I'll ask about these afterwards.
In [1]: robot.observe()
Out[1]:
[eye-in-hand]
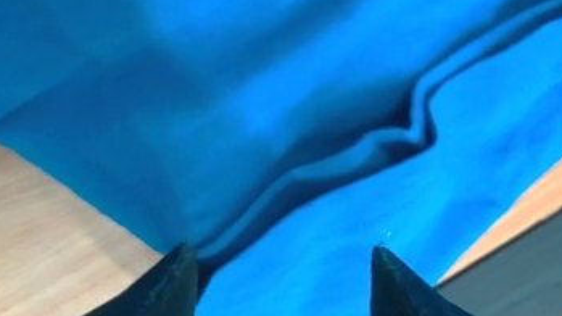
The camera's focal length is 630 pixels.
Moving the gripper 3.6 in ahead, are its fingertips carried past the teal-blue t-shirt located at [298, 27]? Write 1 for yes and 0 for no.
1
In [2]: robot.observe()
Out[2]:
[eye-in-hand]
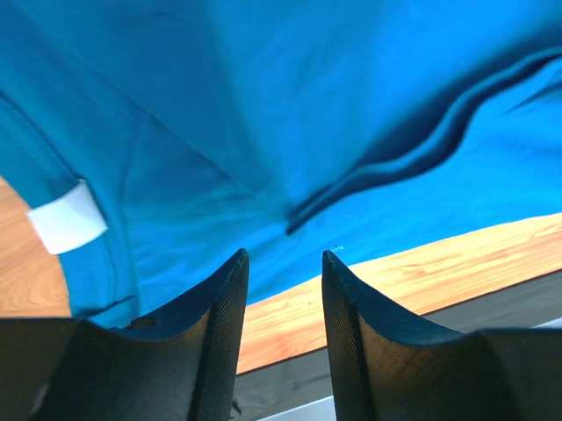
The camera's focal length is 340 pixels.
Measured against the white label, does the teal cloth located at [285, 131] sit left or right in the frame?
right
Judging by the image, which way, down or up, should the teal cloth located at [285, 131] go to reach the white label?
down
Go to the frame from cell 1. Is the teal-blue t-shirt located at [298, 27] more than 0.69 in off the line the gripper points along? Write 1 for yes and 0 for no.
1
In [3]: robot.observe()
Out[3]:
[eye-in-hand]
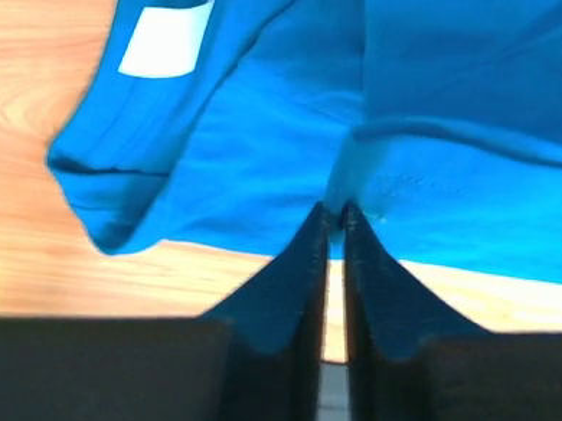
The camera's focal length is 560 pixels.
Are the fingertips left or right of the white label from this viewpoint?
right
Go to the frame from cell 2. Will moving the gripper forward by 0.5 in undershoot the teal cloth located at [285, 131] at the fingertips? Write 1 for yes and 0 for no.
1
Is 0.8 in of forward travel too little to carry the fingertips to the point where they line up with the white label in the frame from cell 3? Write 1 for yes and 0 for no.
1
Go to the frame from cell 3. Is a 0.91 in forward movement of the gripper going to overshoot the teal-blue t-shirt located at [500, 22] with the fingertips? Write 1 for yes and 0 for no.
0
